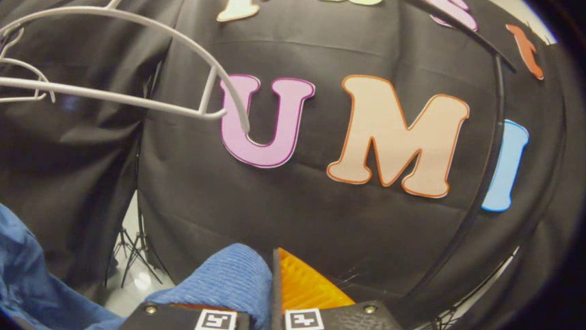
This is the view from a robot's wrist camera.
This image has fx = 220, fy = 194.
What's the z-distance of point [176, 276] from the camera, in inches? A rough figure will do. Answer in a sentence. It's about 29 inches away.
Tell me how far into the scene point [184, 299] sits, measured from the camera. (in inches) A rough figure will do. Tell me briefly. Roughly 3 inches.
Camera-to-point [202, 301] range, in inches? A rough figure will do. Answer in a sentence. The camera is 3 inches from point [202, 301].
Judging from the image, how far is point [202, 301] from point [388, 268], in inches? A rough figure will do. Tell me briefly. Estimated: 24 inches.
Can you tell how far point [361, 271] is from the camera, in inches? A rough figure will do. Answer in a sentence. It's roughly 21 inches from the lens.
